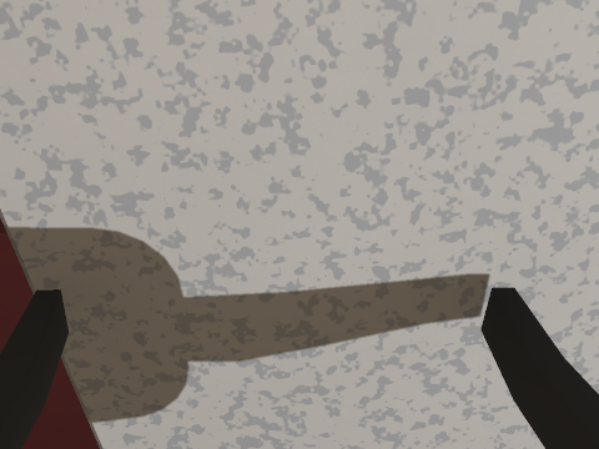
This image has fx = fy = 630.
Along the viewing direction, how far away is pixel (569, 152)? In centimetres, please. 14.1cm
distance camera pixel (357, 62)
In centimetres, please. 12.7cm
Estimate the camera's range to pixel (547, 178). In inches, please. 5.7in
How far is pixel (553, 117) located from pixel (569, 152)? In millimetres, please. 10mm
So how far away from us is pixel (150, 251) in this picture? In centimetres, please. 14.8cm
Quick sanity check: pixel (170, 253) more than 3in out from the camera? yes
